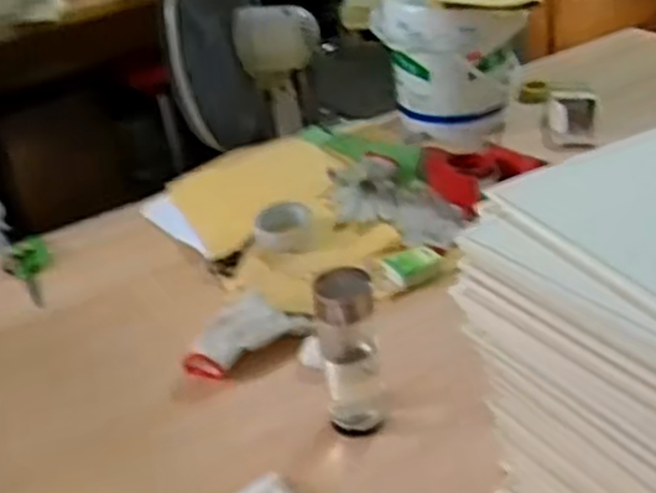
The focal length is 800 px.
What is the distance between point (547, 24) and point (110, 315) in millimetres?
1685

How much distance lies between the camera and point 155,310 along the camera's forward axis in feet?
3.87

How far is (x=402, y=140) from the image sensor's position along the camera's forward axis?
148.3 cm

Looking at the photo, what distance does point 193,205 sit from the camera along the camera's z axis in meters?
1.34

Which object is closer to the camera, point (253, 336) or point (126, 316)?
point (253, 336)

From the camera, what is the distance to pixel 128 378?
1.17 meters

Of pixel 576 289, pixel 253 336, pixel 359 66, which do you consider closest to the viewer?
pixel 576 289

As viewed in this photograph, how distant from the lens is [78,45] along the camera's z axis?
2547mm

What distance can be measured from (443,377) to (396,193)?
34.7 cm

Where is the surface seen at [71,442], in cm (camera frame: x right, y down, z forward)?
(-36.5, 27.9, 115.6)

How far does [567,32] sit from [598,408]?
1916mm

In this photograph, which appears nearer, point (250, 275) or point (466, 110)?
point (250, 275)

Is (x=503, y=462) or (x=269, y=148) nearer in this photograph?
(x=503, y=462)

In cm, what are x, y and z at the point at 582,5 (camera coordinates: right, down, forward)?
(72.3, -68.5, 225.8)

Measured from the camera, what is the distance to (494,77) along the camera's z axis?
56.59 inches

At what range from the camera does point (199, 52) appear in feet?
5.20

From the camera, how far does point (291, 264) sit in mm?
1158

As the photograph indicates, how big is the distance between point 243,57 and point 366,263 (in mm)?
587

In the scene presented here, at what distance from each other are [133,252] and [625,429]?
0.83 meters

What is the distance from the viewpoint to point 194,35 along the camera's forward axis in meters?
1.57

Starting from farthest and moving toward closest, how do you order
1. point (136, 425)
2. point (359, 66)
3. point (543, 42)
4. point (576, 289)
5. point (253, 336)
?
point (359, 66) → point (543, 42) → point (136, 425) → point (253, 336) → point (576, 289)

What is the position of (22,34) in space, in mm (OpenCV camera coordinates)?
(-924, -644, 2431)

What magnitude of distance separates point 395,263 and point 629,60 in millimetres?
803
